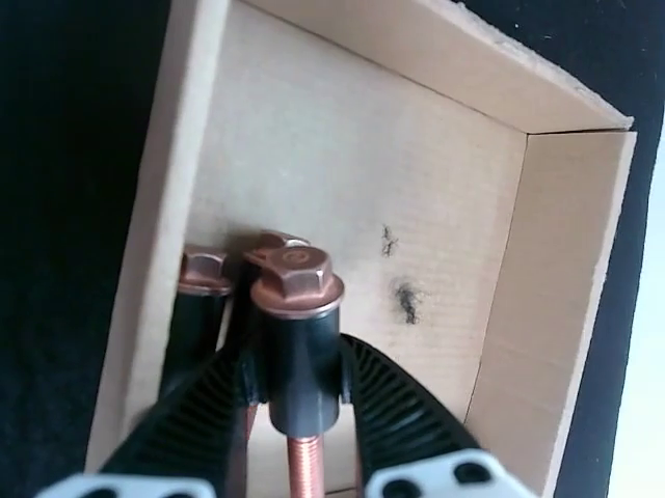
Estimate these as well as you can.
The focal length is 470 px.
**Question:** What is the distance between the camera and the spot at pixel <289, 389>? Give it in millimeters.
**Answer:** 112 millimeters

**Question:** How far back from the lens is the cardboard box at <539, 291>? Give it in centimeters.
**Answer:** 19.1 centimeters

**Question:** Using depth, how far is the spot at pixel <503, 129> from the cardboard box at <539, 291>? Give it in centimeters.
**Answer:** 6.7 centimeters

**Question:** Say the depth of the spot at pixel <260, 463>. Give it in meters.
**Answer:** 0.158 meters

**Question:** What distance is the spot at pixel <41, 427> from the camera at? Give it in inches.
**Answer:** 4.9 inches

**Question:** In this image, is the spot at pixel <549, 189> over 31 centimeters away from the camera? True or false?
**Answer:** false

